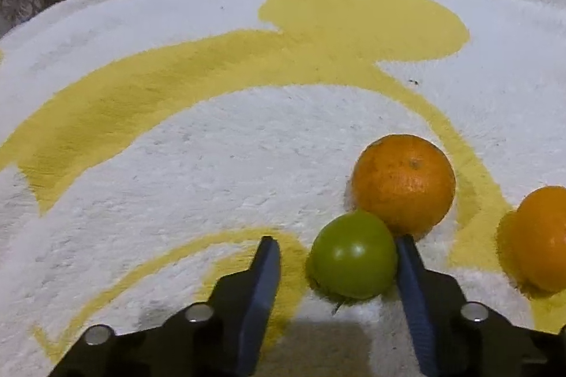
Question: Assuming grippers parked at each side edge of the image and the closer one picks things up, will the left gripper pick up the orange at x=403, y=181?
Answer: no

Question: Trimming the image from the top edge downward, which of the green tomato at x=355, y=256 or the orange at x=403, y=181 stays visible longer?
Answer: the green tomato

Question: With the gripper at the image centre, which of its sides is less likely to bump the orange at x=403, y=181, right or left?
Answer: left

